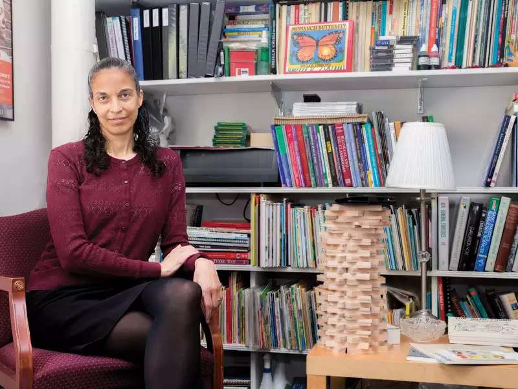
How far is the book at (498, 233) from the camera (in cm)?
241.0
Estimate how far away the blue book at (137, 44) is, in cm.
273.6
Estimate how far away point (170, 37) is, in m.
2.699
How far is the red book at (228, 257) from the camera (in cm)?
260.5
